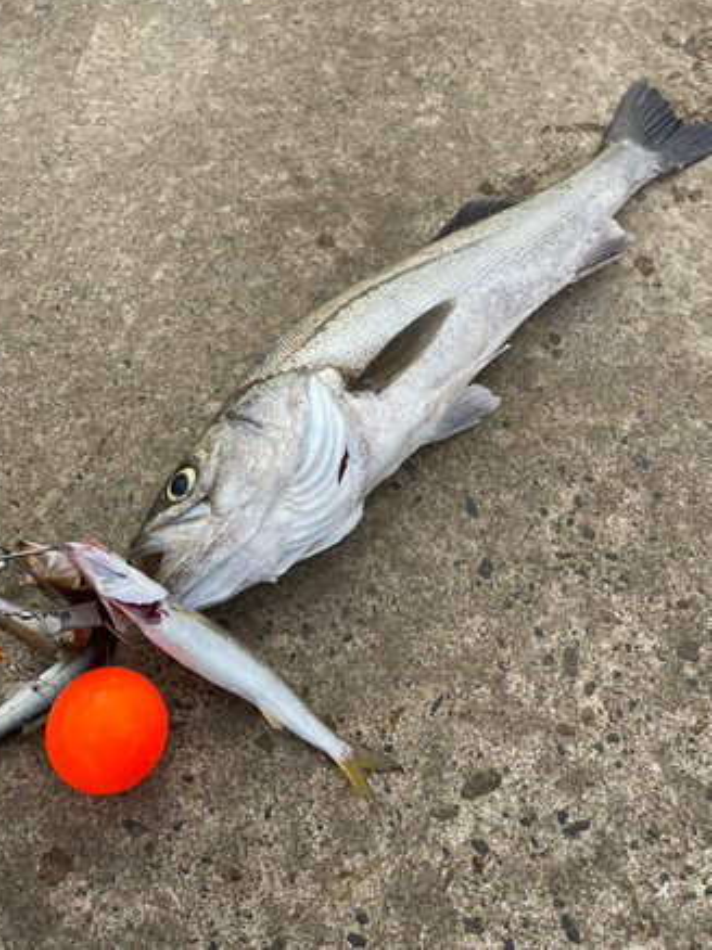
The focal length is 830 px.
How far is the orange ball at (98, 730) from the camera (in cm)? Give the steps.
Endpoints: (106, 666), (105, 795)
Actual size ≈ 5.7 cm
Size in pixels = √((106 - 105)² + (795 - 666)²) = 129 px
Depth = focal length · actual size / size in pixels = 830 · 5.7 / 129 = 36.7 cm
